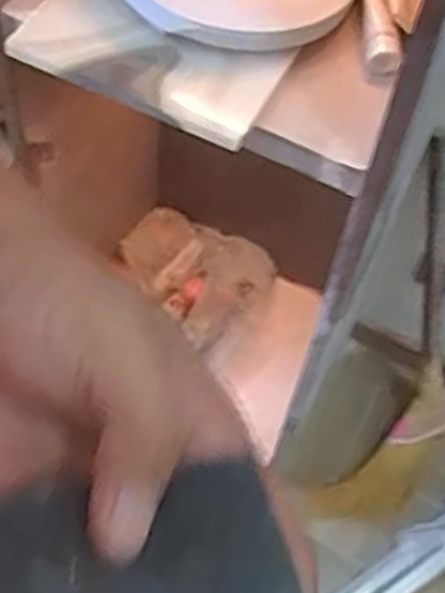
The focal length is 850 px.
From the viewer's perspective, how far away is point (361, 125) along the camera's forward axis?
2.539 ft

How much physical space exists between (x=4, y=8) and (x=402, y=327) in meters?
0.894

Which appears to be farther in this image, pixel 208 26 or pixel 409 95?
pixel 208 26

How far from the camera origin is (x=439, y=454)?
1.632 metres

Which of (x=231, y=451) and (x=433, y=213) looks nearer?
(x=231, y=451)

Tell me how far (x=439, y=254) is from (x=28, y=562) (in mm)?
1164

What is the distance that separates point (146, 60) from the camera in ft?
2.588

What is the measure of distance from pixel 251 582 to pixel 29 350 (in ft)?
0.282

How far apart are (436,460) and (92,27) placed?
1117 millimetres

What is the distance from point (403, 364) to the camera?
5.245 feet

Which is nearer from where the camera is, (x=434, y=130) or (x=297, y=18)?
(x=297, y=18)

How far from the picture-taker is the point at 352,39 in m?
0.830

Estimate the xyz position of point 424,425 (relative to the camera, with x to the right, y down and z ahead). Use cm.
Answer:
(34.1, 21.5, 149.4)

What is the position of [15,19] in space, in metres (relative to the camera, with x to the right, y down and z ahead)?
(-0.211, -0.280, 0.835)

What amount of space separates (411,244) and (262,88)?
62.2 cm

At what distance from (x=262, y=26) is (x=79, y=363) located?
62.6 centimetres

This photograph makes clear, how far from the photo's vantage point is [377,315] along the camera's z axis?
4.889 feet

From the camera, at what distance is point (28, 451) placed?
0.274m

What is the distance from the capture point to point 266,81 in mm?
779

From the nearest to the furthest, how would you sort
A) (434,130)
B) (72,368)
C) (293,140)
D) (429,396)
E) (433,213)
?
(72,368) → (293,140) → (434,130) → (433,213) → (429,396)

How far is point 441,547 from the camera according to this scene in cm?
124.2

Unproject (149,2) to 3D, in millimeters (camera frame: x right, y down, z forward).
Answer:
(-70, -278, 781)

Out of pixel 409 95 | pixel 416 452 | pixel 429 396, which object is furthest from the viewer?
pixel 416 452
